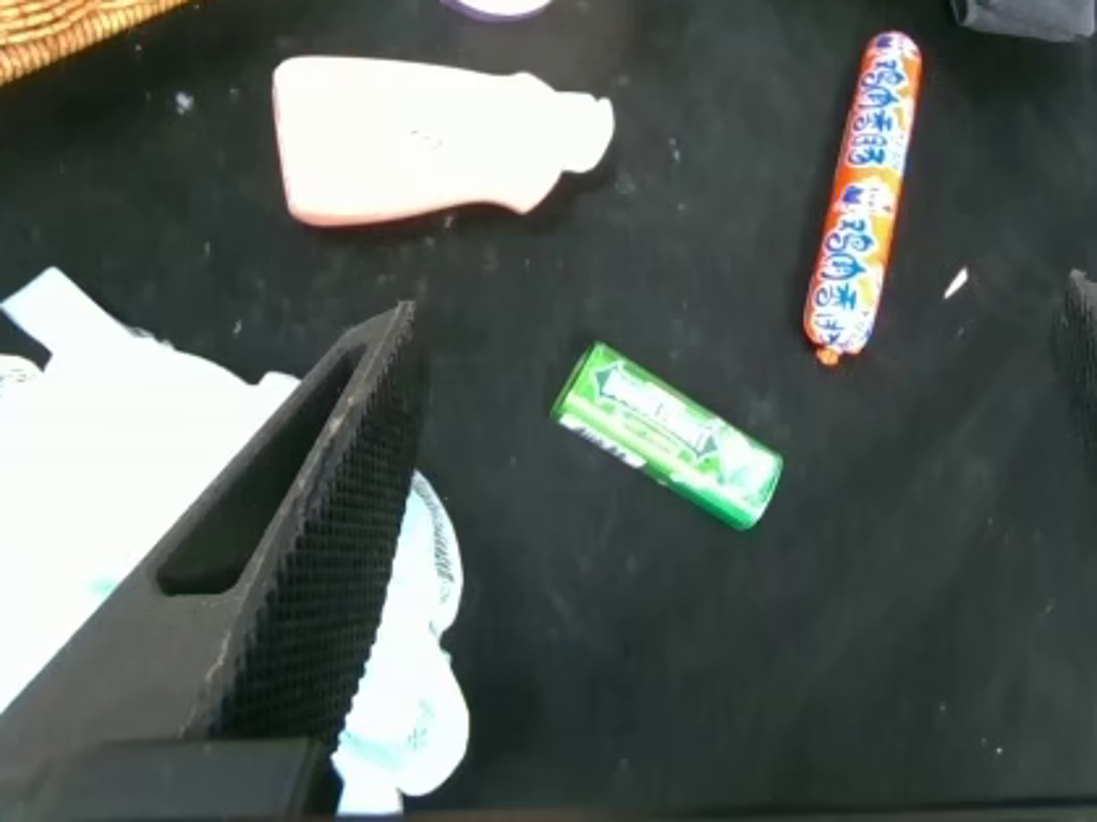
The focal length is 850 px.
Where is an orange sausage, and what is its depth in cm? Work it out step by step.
Position in the image: (862, 192)
Endpoints: (830, 191), (899, 207)
Size in pixels = sqrt((899 - 830)^2 + (207 - 191)^2) = 71 px
Real size: about 2.9 cm
Distance from the camera = focal length * real size / size in pixels = 850 * 2.9 / 71 = 34.7 cm
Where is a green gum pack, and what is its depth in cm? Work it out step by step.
Position in the image: (668, 433)
Endpoints: (571, 377), (771, 496)
Size in pixels = sqrt((771 - 571)^2 + (496 - 377)^2) = 233 px
Real size: about 8.2 cm
Distance from the camera = focal length * real size / size in pixels = 850 * 8.2 / 233 = 29.9 cm
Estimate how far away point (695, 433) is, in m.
0.29
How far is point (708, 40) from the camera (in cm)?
37.2
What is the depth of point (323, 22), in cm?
30.0
